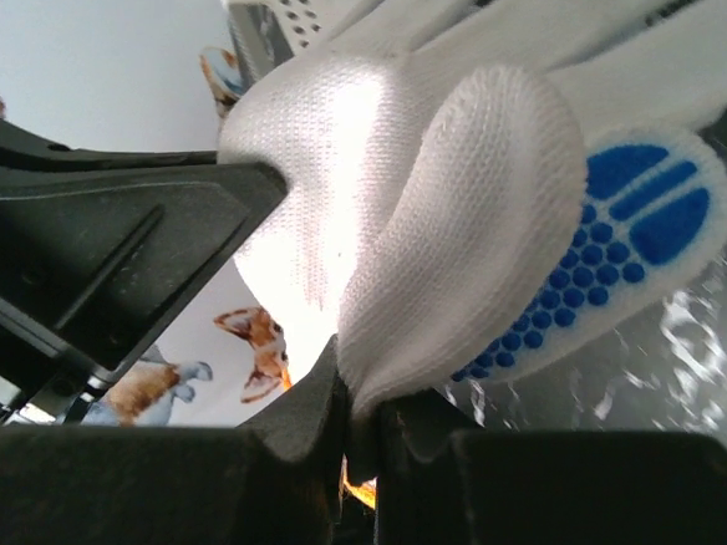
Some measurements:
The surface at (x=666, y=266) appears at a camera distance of 11.6 centimeters.
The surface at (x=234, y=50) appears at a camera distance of 68.8 centimeters.
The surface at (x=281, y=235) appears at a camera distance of 14.7 centimeters.
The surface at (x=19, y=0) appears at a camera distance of 56.6 centimeters.
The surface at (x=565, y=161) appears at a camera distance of 8.9 centimeters.
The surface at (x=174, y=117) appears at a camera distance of 65.9 centimeters.
